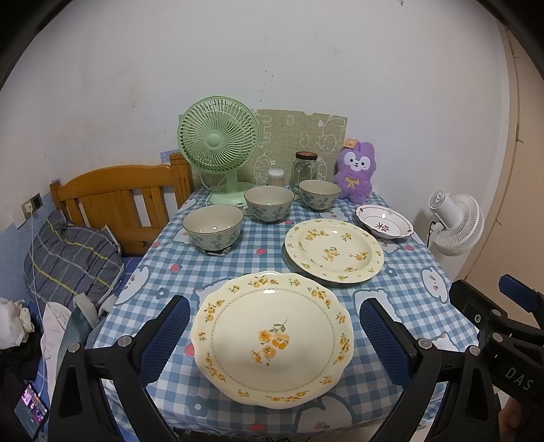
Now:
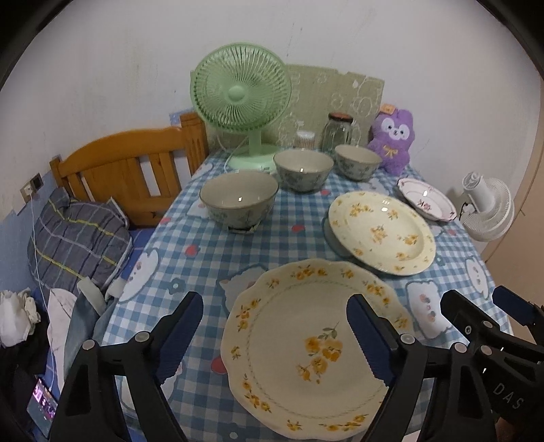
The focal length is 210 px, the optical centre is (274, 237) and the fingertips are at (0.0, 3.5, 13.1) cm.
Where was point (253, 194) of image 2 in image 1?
[225, 223]
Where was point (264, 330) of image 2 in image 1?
[225, 323]
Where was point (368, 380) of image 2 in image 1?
[312, 366]
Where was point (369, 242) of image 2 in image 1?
[321, 260]
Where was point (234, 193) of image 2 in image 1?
[210, 222]
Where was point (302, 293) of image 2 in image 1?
[258, 297]
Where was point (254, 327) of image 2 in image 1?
[218, 320]
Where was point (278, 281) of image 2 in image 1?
[239, 287]
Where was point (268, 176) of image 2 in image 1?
[239, 209]
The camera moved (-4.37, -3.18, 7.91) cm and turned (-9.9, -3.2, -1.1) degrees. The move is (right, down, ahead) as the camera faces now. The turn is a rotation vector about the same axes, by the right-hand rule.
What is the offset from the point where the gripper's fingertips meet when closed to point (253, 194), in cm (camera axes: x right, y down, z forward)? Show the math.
Same point in image 1: (225, 223)
Lens distortion: too large to triangulate
Depth ~ 36.6 cm
Right of the camera ~ -3.7 cm
Down from the camera ~ -7.7 cm
From the fingertips = (right, down, depth) - fingertips = (-3.7, -7.7, 36.6) - (0.0, 3.5, 13.1) = (-3.7, -11.2, 23.5) cm
Would the fingertips close on that exact spot? no
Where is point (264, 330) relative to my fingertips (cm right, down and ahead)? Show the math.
Same point in image 1: (225, 323)
Lens distortion: small
Corrected for the turn = (225, 323) rotated by (9.9, 3.2, 1.1) degrees = (238, 282)
Disparity in y = 282 - 330 = -48 px
Pixels from centre = 282 - 237 = 45 px
Depth = (focal length * move down - pixels from centre * move ahead) / disparity = (210 * (-3.18) - 45 * 7.91) / (-48) = (-667.8 - 355.95) / (-48) = -1023.75 / (-48) = 21.3 cm
Right of the camera ~ -1.2 cm
Down from the camera ~ 10.1 cm
From the fingertips = (right, down, depth) - fingertips = (-1.2, 10.1, 21.3) - (0.0, 3.5, 13.1) = (-1.2, 6.6, 8.2) cm
Would the fingertips close on that exact spot? no
